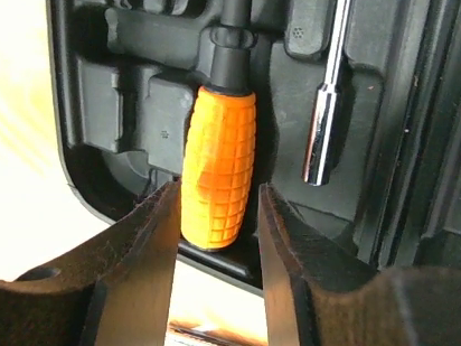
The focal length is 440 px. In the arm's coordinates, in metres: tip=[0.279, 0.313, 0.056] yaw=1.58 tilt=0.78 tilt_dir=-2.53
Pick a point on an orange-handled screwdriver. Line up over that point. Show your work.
Orange-handled screwdriver: pixel (216, 174)
Spot straight below the gripper: (238, 181)
Gap right in the image ≈ -0.007 m
Gap up in the image ≈ 0.003 m
Image right, in the arm's axes = (cos(yaw), sin(yaw)) = (cos(1.58), sin(1.58)) = (-0.009, 1.000)
Image up, in the arm's axes = (-sin(yaw), cos(yaw)) = (-1.000, -0.009)
Move = gap right * image right + gap up * image up = -0.007 * (-0.009, 1.000) + 0.003 * (-1.000, -0.009) = (-0.003, -0.007) m
New position = tip + move = (0.279, 0.313) + (-0.003, -0.007) = (0.276, 0.306) m
Length of the move = sqrt((-0.003)^2 + (-0.007)^2) = 0.008 m
Lined up already (within 0.02 m)? 0.008 < 0.02, so yes
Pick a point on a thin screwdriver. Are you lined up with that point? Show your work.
Thin screwdriver: pixel (316, 167)
Spot straight below the gripper: (238, 181)
Gap right in the image ≈ 0.028 m
Gap up in the image ≈ 0.009 m
Image right, in the arm's axes = (cos(yaw), sin(yaw)) = (cos(1.58), sin(1.58)) = (-0.009, 1.000)
Image up, in the arm's axes = (-sin(yaw), cos(yaw)) = (-1.000, -0.009)
Move = gap right * image right + gap up * image up = 0.028 * (-0.009, 1.000) + 0.009 * (-1.000, -0.009) = (-0.009, 0.028) m
New position = tip + move = (0.279, 0.313) + (-0.009, 0.028) = (0.270, 0.341) m
Length of the move = sqrt((-0.009)^2 + 0.028^2) = 0.029 m
Lined up (within 0.02 m)? 0.029 >= 0.02, so no
